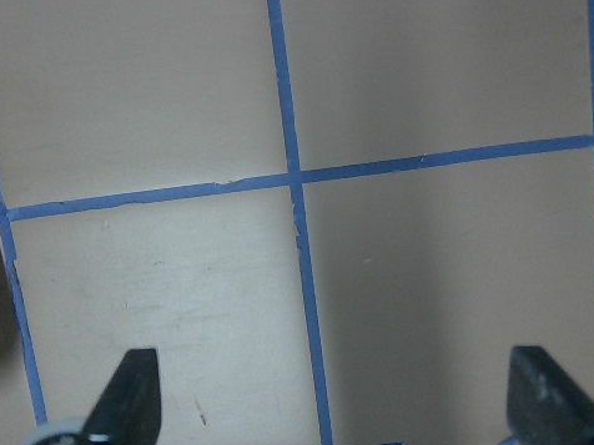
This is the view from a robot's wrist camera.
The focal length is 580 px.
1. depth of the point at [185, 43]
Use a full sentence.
The point at [185, 43] has a depth from the camera of 44.4cm.
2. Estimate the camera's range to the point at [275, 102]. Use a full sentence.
The point at [275, 102] appears at a camera distance of 45.1cm.
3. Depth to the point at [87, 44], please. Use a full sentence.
The camera depth at the point at [87, 44] is 44.4cm.
